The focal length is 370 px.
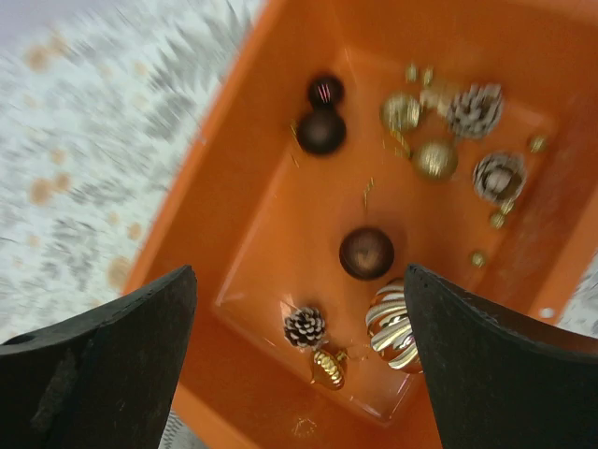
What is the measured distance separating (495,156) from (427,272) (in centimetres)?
22.2

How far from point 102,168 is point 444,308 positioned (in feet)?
1.58

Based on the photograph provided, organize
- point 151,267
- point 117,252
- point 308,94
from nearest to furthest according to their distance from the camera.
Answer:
point 151,267
point 308,94
point 117,252

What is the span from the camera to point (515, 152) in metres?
0.32

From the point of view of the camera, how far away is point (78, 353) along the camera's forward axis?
0.07 meters

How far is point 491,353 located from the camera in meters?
0.08

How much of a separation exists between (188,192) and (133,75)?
269 millimetres

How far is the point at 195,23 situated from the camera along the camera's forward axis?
0.45 metres

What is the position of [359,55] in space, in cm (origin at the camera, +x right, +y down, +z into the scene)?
(5.8, -17.7, 37.3)

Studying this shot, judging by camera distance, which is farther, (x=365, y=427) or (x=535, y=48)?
(x=365, y=427)

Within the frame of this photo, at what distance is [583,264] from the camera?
0.686ft

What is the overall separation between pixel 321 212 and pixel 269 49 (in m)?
0.16

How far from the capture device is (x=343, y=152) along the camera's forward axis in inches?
14.45

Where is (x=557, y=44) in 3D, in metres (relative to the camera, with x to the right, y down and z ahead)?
(0.173, -0.125, 0.246)

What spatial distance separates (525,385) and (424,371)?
6.1 cm

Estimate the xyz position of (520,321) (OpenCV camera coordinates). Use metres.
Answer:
(0.052, 0.022, 0.087)

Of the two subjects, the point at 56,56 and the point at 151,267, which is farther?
the point at 56,56

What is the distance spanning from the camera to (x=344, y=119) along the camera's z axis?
1.212ft

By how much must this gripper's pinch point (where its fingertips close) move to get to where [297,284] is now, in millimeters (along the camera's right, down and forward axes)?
(-3, 37, 219)

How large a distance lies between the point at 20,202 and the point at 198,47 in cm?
33.5

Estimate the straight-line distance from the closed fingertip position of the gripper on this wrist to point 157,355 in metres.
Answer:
0.06

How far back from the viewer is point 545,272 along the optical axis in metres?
0.22

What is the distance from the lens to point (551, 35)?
242 millimetres

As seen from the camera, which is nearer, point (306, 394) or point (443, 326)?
point (443, 326)

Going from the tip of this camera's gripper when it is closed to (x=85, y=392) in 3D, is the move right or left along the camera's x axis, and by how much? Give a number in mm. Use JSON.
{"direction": "left", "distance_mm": 43}

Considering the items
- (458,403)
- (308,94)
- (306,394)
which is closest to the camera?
(458,403)

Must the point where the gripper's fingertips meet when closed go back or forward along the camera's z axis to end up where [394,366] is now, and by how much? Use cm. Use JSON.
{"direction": "forward", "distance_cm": 12.7}
